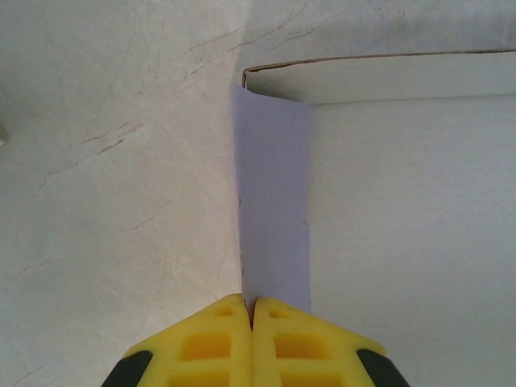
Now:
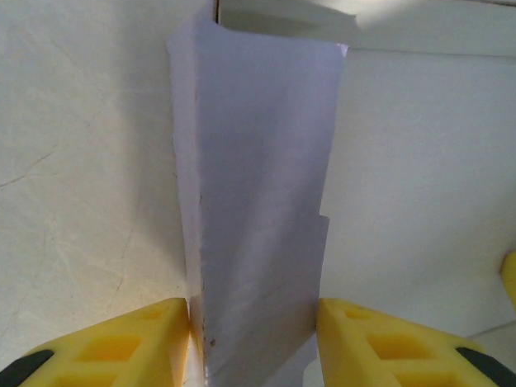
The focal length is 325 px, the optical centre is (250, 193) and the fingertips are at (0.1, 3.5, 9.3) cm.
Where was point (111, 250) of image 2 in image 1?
[209, 272]
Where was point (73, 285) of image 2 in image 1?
[182, 300]
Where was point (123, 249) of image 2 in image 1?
[218, 272]
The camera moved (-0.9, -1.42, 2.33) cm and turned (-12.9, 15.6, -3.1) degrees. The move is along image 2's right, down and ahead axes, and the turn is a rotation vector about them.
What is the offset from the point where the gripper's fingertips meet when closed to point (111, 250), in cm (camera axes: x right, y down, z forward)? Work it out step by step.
Same point in image 1: (209, 272)
Lens distortion: small
Without the rotation = (209, 272) rotated by (12.9, -15.6, 3.1) degrees = (113, 195)
Shift in y = 195 - 250 = -55 px
Pixels from centre = 195 - 193 = 2 px
Depth = (focal length · move down - pixels from centre · move ahead) / shift = (325 · (-1.42) - 2 · 2.33) / (-55) = (-461.5 - 4.66) / (-55) = -466.16 / (-55) = 8.5 cm
Right of the camera = (x - centre x) · depth / focal length = (111 - 250) · 8.5 / 325 = -3.6 cm
Down from the camera = (y - centre y) · depth / focal length = (250 - 193) · 8.5 / 325 = 1.5 cm
From the fingertips = (right, down, depth) - fingertips = (-3.6, 1.5, 8.5) - (0.1, 3.5, 9.3) = (-3.7, -2.0, -0.8) cm
If I closed now, would that point be between the fingertips? no
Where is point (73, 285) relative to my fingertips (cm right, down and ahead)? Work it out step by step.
Same point in image 1: (182, 300)
Lens distortion: small
Without the rotation = (182, 300) rotated by (12.9, -15.6, 3.1) degrees = (83, 223)
Shift in y = 223 - 285 = -62 px
Pixels from centre = 223 - 193 = 30 px
Depth = (focal length · move down - pixels from centre · move ahead) / shift = (325 · (-1.42) - 30 · 2.33) / (-62) = (-461.5 - 69.9) / (-62) = -531.4 / (-62) = 8.6 cm
Right of the camera = (x - centre x) · depth / focal length = (73 - 250) · 8.6 / 325 = -4.7 cm
Down from the camera = (y - centre y) · depth / focal length = (285 - 193) · 8.6 / 325 = 2.4 cm
From the fingertips = (right, down, depth) - fingertips = (-4.7, 2.4, 8.6) - (0.1, 3.5, 9.3) = (-4.8, -1.1, -0.7) cm
If I closed now, would that point be between the fingertips? maybe
